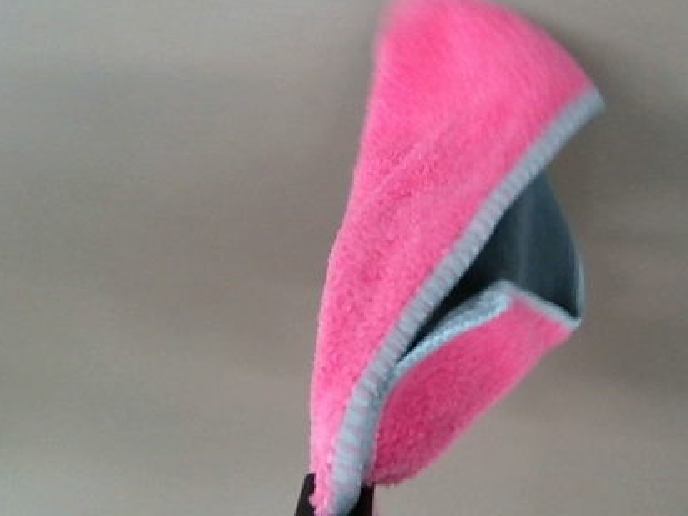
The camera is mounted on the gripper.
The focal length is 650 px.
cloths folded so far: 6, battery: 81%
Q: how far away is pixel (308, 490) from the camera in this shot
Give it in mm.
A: ~146 millimetres
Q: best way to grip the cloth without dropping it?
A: Pinch a corner or edge firmly
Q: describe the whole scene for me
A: A bright pink, fluffy cloth with grey stitched edging is held at the bottom of the frame by something black, likely the gripper. It's folded over so part of its grey reverse side shows. The background is a plain, blurry greyish-beige surface with nothing else on it.
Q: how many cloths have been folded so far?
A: 6 cloths
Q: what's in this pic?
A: A pink fuzzy cloth with a grey border and grey underside hangs folded over from a dark gripper against a plain greyish-beige background.
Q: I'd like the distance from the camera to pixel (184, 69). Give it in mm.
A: ~334 millimetres
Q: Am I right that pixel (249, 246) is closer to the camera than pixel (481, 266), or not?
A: no
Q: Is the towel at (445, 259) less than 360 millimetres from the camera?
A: yes
